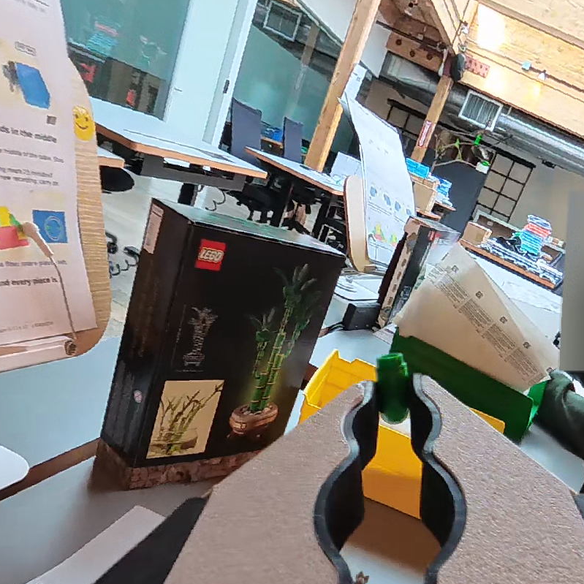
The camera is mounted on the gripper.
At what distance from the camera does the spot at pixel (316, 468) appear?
Around 0.10 m.
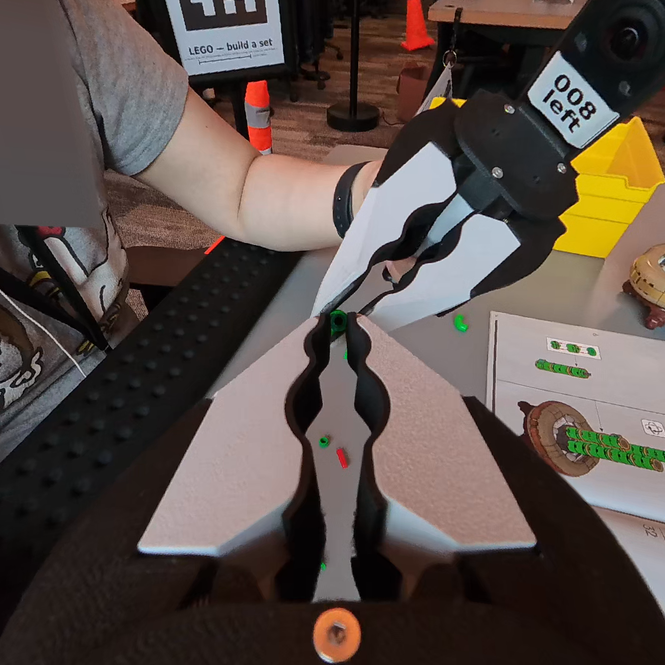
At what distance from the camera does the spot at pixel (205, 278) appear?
Around 0.44 m.
